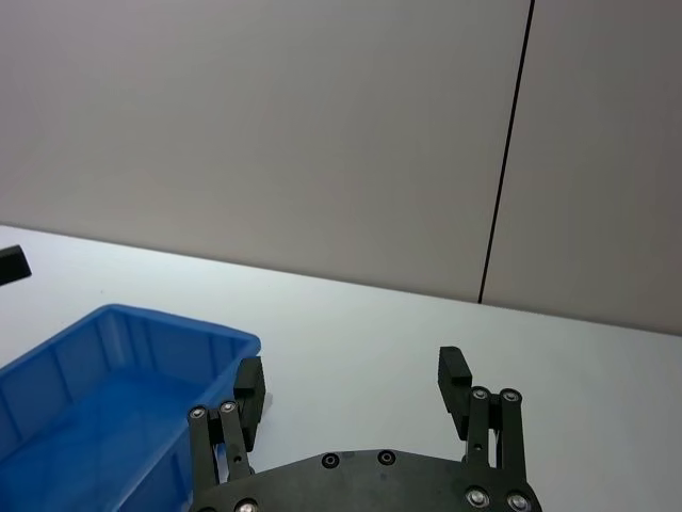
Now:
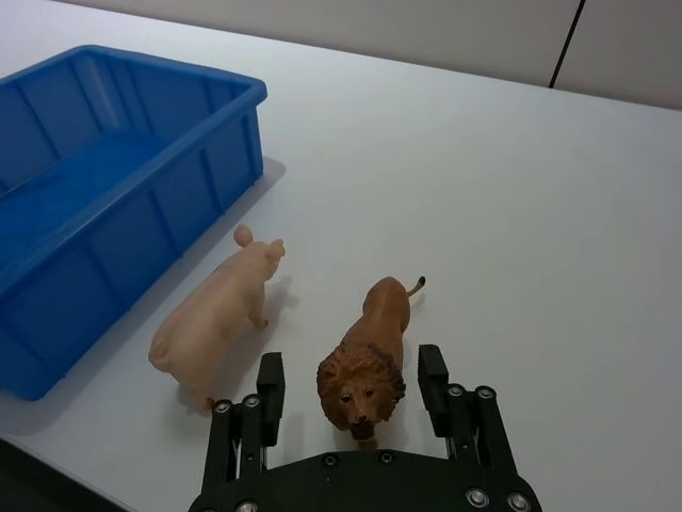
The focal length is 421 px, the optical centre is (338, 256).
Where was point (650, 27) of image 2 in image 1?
[540, 265]
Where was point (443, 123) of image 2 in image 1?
[400, 343]
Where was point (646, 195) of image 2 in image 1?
[566, 404]
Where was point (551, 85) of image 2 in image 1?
[479, 301]
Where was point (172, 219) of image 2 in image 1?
[185, 470]
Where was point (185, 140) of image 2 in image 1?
[201, 402]
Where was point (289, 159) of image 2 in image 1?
[275, 389]
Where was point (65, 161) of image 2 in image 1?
[77, 404]
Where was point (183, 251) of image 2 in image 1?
[189, 495]
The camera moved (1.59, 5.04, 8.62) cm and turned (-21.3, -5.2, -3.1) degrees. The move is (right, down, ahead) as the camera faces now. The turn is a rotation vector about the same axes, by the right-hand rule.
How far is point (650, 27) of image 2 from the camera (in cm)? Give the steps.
Same point in image 1: (540, 265)
Lens distortion: small
With the camera's turn undone = (540, 265) rotated by (21.3, 5.2, 3.1) degrees = (608, 112)
Disparity in y = 112 − 27 = 85 px
Pixels from centre = 112 − 256 = -144 px
Depth = (focal length × move down − pixels from centre × move ahead) ÷ disparity = (421 × 5.04 − (-144) × 8.62) ÷ 85 = (2121.84 − (-1241.28)) ÷ 85 = 3363.12 ÷ 85 = 39.6 cm
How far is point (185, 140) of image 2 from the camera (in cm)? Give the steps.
Same point in image 1: (201, 402)
Lens distortion: small
With the camera's turn undone = (201, 402) rotated by (21.3, 5.2, 3.1) degrees = (245, 233)
Disparity in y = 233 − 140 = 93 px
Pixels from centre = 233 − 256 = -23 px
Depth = (focal length × move down − pixels from centre × move ahead) ÷ disparity = (421 × 5.04 − (-23) × 8.62) ÷ 93 = (2121.84 − (-198.26)) ÷ 93 = 2320.1 ÷ 93 = 24.9 cm
